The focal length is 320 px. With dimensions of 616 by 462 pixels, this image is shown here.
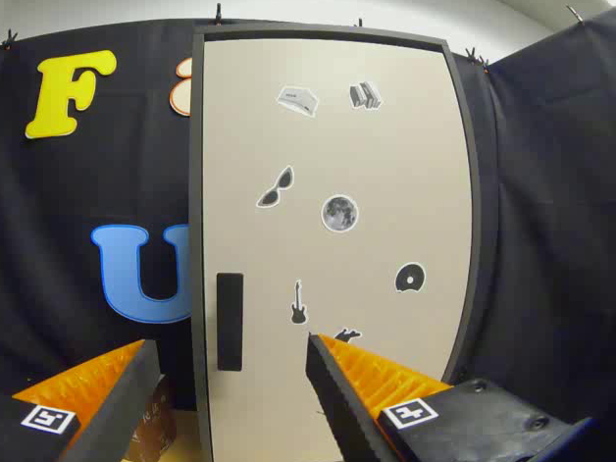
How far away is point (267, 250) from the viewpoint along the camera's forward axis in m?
0.372

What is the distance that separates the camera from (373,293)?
1.294 feet

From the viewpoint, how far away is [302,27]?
0.366 metres

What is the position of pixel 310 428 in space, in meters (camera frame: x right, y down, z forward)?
(0.026, 0.341, 0.401)

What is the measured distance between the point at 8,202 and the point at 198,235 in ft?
2.432

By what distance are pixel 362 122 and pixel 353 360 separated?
33.8cm

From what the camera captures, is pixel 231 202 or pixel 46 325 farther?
pixel 46 325

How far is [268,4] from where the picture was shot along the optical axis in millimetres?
854

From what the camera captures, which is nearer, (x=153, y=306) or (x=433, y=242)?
(x=433, y=242)

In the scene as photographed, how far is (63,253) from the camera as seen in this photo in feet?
2.224

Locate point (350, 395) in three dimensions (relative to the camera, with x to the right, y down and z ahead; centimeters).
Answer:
(1.9, 6.7, 10.1)

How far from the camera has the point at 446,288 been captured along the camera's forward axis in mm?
408

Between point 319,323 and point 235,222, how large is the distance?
0.176 meters

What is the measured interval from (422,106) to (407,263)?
0.238m

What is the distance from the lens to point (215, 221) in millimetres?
361

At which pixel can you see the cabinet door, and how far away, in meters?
(333, 250), 0.384 meters

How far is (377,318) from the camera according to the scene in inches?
15.65
